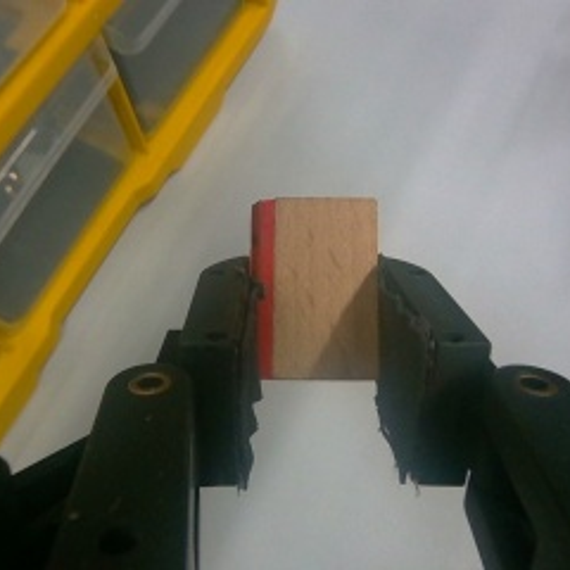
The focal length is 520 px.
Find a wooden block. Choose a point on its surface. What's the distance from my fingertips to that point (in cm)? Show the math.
Where the fingertips would meet: at (307, 319), depth ≈ 11.4 cm
Wooden block: at (314, 231), depth ≈ 8.7 cm
Forward = object depth - fingertip depth = 8.7 - 11.4 = -2.7 cm
Right of the fingertips ≈ -0.1 cm
Down from the fingertips ≈ -1.7 cm
Distance = √(forward² + right² + down²) = √((-2.7)² + (-0.1)² + (-1.7)²) = 3.2 cm
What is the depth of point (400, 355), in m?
0.08
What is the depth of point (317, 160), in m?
0.30
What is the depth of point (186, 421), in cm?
6.4
